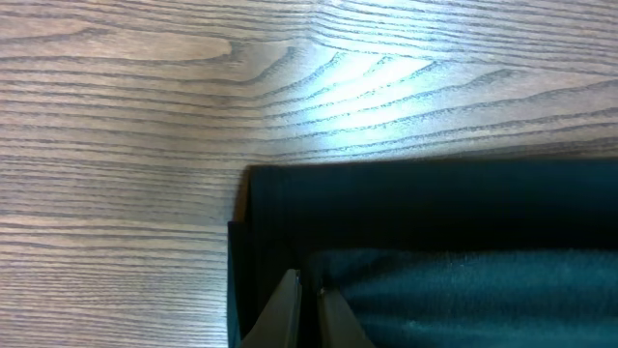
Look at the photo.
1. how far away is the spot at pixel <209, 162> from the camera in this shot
0.208 metres
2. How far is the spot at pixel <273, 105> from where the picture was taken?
0.203 metres
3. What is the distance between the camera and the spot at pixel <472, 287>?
0.241 metres
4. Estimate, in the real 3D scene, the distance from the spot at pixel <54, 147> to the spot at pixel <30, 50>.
0.058 metres
